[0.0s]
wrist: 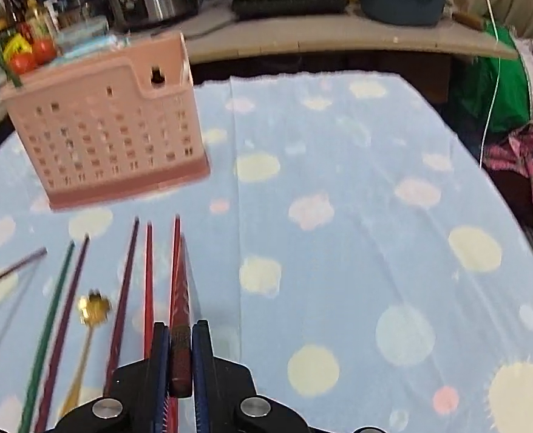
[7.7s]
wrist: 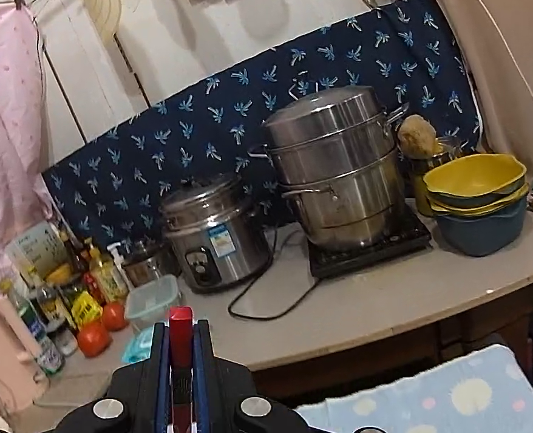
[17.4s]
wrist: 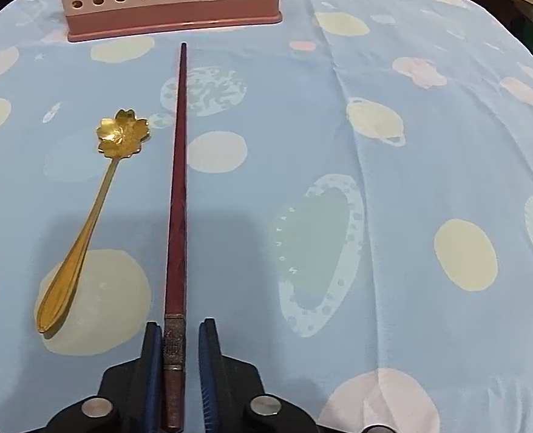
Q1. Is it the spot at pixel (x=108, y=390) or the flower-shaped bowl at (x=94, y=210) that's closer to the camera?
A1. spot at pixel (x=108, y=390)

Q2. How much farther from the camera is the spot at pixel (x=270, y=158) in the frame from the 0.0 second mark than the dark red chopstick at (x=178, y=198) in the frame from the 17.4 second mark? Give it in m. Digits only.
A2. 0.252

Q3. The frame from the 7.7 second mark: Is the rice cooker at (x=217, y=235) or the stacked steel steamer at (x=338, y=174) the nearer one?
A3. stacked steel steamer

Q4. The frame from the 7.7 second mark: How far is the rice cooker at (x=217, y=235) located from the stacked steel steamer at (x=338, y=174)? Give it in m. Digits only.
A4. 0.326

